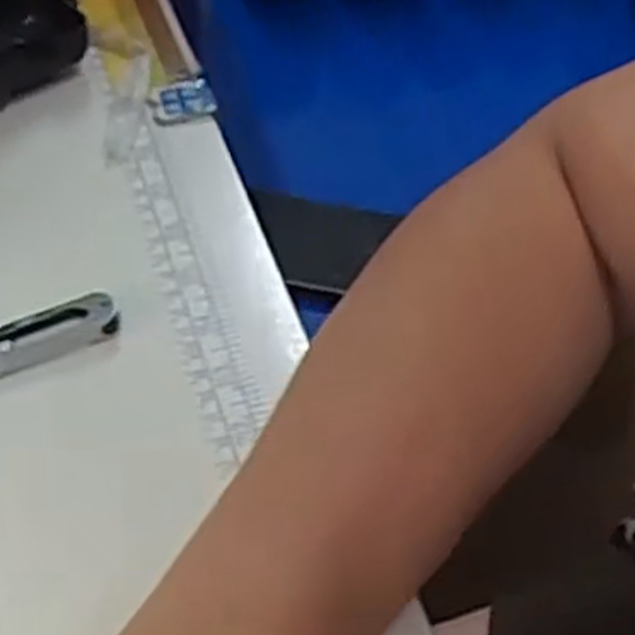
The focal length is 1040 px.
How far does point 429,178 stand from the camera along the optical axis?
108.1 centimetres

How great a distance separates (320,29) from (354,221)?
0.31 meters

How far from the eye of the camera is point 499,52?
1.01 metres

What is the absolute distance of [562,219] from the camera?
332 mm

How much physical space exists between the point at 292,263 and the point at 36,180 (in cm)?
19.1

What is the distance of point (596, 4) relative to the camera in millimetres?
1035

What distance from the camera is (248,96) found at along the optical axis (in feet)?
3.04

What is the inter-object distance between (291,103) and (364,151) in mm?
104

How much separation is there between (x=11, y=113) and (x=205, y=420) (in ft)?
0.64

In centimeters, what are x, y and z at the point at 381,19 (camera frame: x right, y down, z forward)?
(5.5, -25.8, 89.3)

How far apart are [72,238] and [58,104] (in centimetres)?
9.9

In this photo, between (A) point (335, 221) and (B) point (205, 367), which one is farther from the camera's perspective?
(A) point (335, 221)

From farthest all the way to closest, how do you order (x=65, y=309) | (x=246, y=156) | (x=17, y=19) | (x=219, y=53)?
(x=246, y=156), (x=219, y=53), (x=17, y=19), (x=65, y=309)

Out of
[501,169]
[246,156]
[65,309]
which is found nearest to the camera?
[501,169]

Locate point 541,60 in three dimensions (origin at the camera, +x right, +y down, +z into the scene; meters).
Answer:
(0.234, -0.269, 1.069)

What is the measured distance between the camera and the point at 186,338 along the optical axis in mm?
388

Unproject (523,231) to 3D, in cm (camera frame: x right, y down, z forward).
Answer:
(6.7, -2.8, 33.5)

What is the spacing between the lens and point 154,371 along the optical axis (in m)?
0.38

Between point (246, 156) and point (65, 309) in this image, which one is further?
point (246, 156)

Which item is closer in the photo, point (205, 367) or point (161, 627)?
point (161, 627)

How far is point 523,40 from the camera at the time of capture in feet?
3.33

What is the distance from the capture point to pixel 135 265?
40.7 cm

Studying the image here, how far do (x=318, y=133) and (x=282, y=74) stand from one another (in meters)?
0.09
